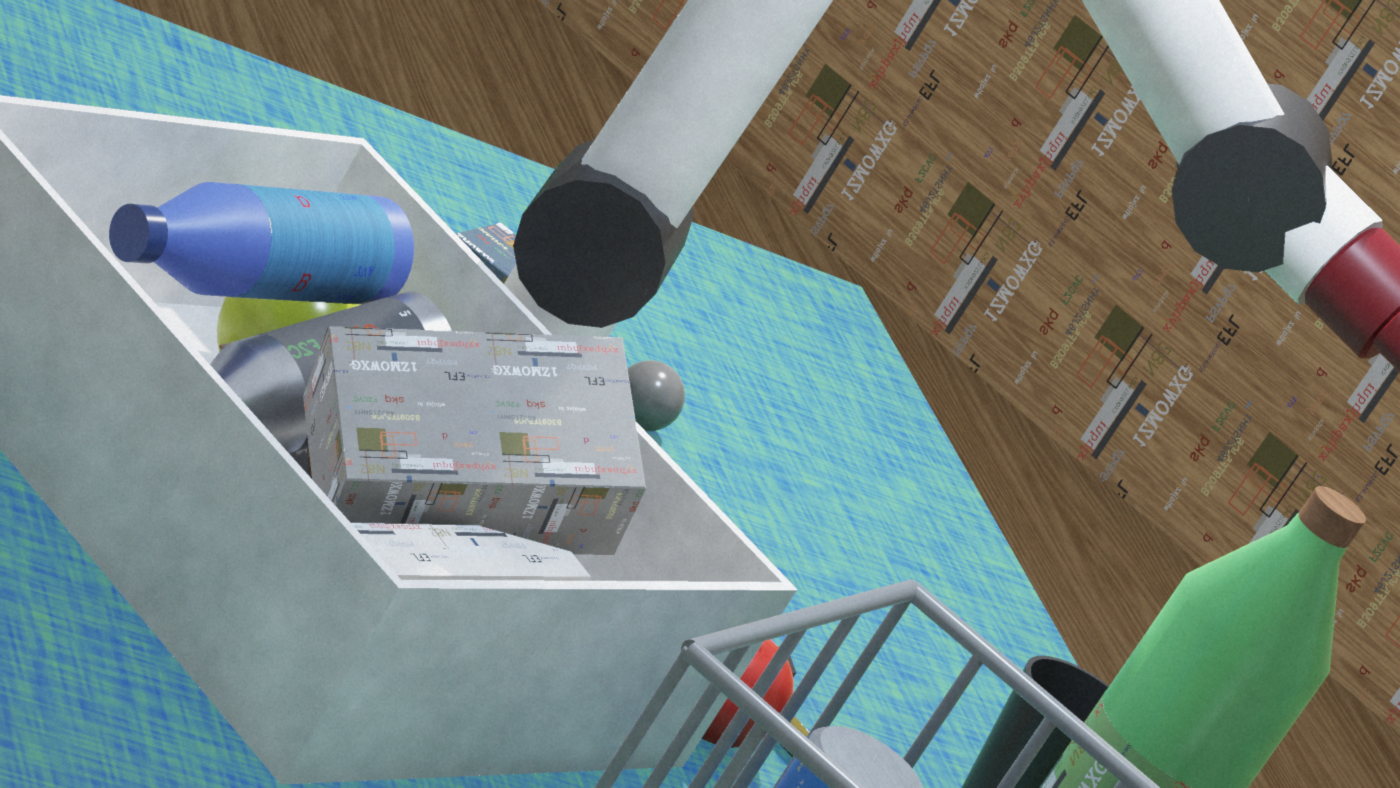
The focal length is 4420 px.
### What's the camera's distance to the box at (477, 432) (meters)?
2.20 m

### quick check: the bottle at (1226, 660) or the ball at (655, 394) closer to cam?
the bottle

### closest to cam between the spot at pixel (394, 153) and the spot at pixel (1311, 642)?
the spot at pixel (1311, 642)

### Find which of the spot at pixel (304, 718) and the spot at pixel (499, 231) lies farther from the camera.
the spot at pixel (499, 231)

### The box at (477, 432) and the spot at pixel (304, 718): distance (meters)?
0.19 m

